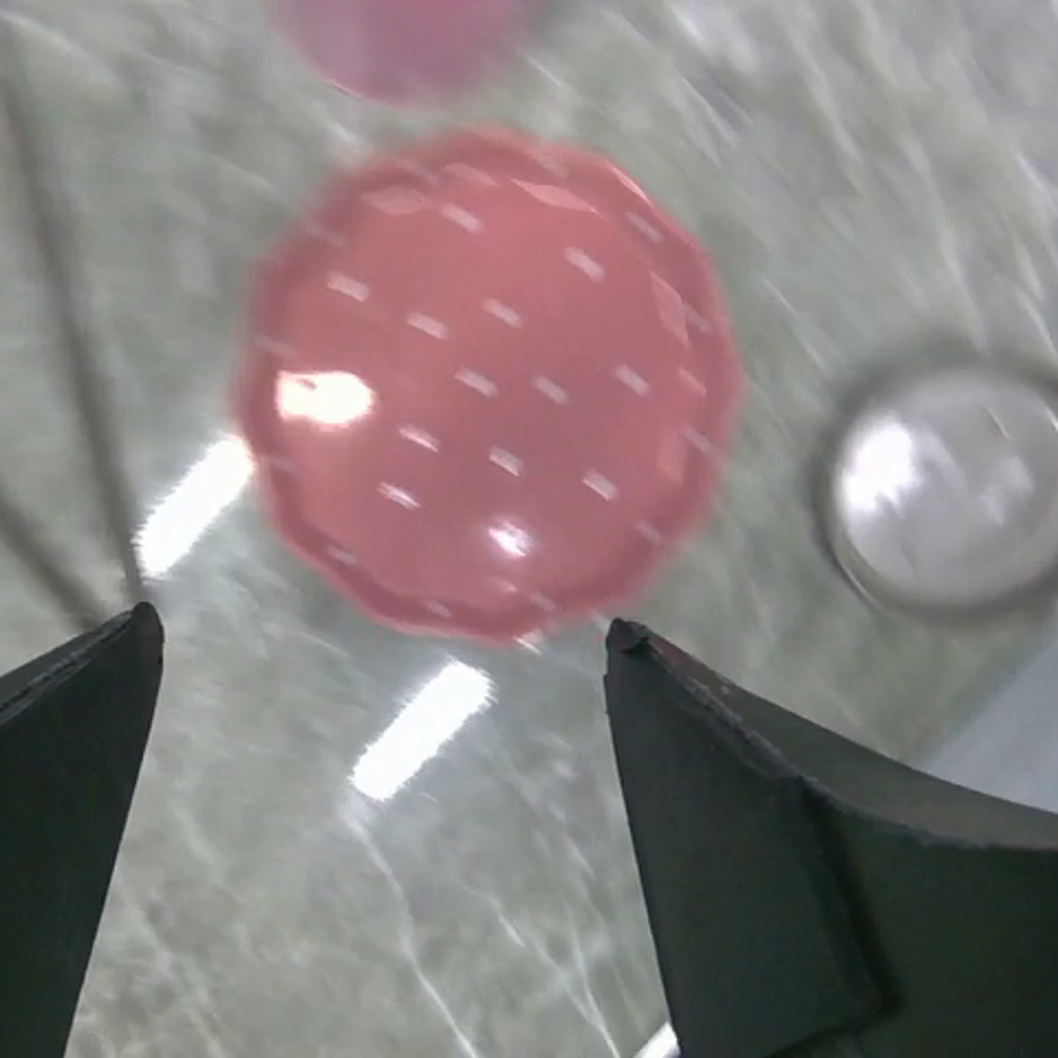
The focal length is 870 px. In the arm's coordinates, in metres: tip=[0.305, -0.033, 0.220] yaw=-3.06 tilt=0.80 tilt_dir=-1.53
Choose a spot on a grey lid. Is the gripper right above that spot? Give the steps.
Grey lid: at (968, 490)
Going straight down, the gripper lands at: (382, 538)
Error right in the picture ≈ 0.254 m
Error up in the picture ≈ 0.022 m
Picture right, in the arm's axes = (cos(yaw), sin(yaw)) = (cos(-3.06), sin(-3.06)) = (-0.997, -0.082)
Picture up, in the arm's axes = (-sin(yaw), cos(yaw)) = (0.082, -0.997)
Move = error right · picture right + error up · picture up = 0.254 · (-0.997, -0.082) + 0.022 · (0.082, -0.997) = (-0.251, -0.043) m
New position = tip + move = (0.305, -0.033) + (-0.251, -0.043) = (0.054, -0.076) m
Distance to move = √((-0.251)² + (-0.043)²) = 0.255 m
Lined up (within 0.02 m)? 0.255 ≥ 0.02, so no
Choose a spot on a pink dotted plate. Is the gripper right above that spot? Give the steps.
Pink dotted plate: at (486, 384)
Going straight down, the gripper lands at: (382, 538)
Error right in the picture ≈ 0.041 m
Error up in the picture ≈ 0.062 m
Picture right, in the arm's axes = (cos(yaw), sin(yaw)) = (cos(-3.06), sin(-3.06)) = (-0.997, -0.082)
Picture up, in the arm's axes = (-sin(yaw), cos(yaw)) = (0.082, -0.997)
Move = error right · picture right + error up · picture up = 0.041 · (-0.997, -0.082) + 0.062 · (0.082, -0.997) = (-0.036, -0.065) m
New position = tip + move = (0.305, -0.033) + (-0.036, -0.065) = (0.269, -0.098) m
Distance to move = √((-0.036)² + (-0.065)²) = 0.074 m
Lined up (within 0.02 m)? 0.074 ≥ 0.02, so no
